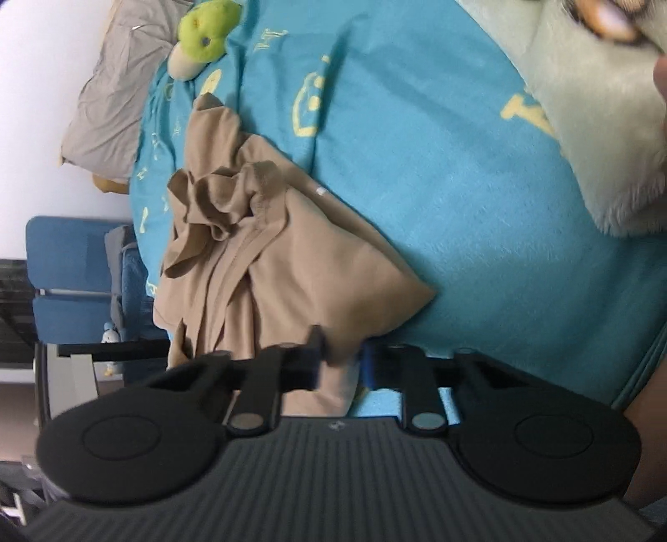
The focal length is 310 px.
If I'm looking through this camera, how far away is the green plush toy located at (206, 29) in meters? Reply in plain English.
Its depth is about 0.364 meters.
What's the camera's distance to pixel (103, 96) in meters? Reply in plain English.
Approximately 0.726 meters.
From where this photo was taken, how far away is pixel (384, 46) in meters? Reply in plain English.
That's 0.191 meters.
Pixel (421, 250) vs pixel (333, 11): is the first one farther from the camera? (Y/N)
N
Estimate how far from the lens pixel (383, 133) is. Use meters. Reply in plain English.
It's 0.182 meters away.
Pixel (412, 264) or pixel (119, 86), farther from camera? Reply in plain English.
Pixel (119, 86) lies farther out.
